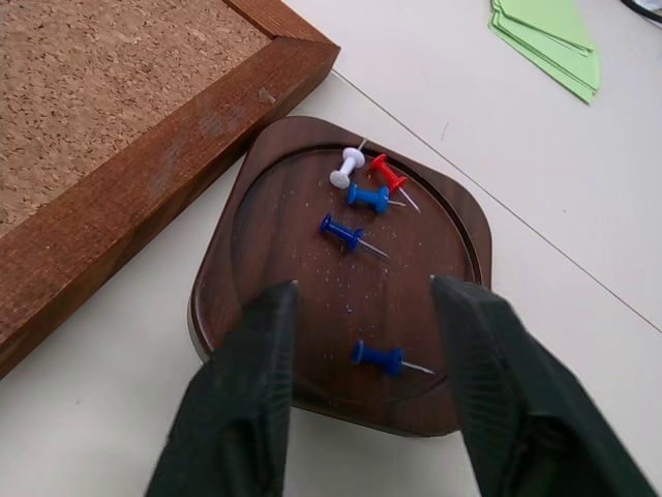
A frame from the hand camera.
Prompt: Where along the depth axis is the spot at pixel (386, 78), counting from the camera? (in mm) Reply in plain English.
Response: The spot at pixel (386, 78) is at a depth of 188 millimetres.

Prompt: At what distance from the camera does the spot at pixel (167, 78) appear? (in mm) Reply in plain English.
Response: The camera is separated from the spot at pixel (167, 78) by 132 millimetres.

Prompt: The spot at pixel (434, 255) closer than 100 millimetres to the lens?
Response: No.

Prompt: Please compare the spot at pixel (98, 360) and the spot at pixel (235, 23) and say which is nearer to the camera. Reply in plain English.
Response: The nearer to the camera, of the spot at pixel (98, 360) and the spot at pixel (235, 23), is the spot at pixel (98, 360).

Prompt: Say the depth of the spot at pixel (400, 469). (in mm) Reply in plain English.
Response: Relative to the camera, the spot at pixel (400, 469) sits at a depth of 113 millimetres.

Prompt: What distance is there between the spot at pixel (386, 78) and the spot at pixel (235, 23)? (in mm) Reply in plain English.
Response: The distance from the spot at pixel (386, 78) to the spot at pixel (235, 23) is 72 millimetres.

